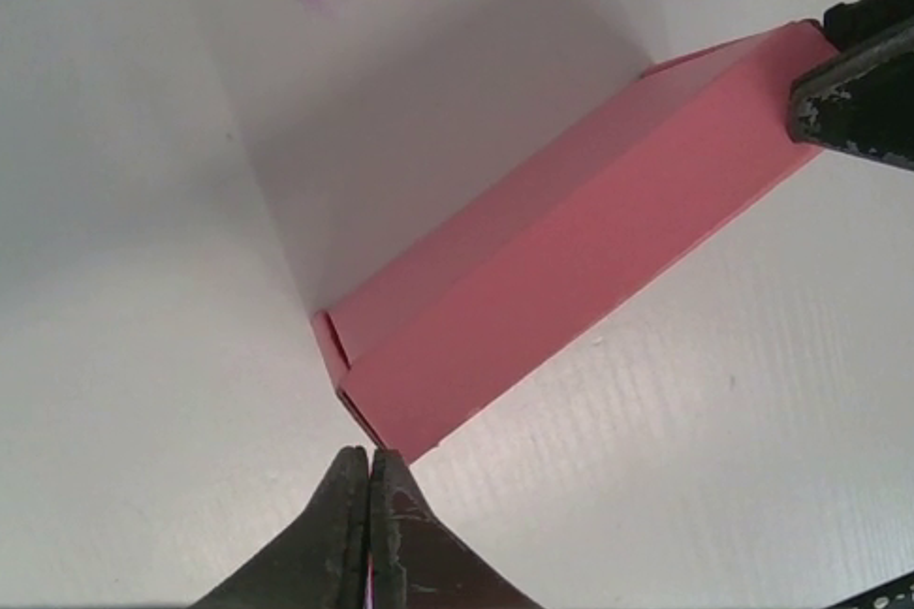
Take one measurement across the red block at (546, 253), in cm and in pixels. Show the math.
Physical size ≈ 12.5 cm
Opposite edges: (344, 402), (831, 45)
Size in pixels = √((831 − 344)² + (402 − 45)²) = 604 px
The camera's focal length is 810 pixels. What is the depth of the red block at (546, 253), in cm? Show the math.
Distance from the camera = focal length × physical size / size in pixels = 810 × 12.5 / 604 = 16.8 cm
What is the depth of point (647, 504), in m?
0.279
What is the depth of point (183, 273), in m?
0.239
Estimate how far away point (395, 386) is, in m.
0.166
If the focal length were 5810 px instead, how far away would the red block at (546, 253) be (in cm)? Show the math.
Distance from the camera = focal length × physical size / size in pixels = 5810 × 12.5 / 604 = 120.2 cm
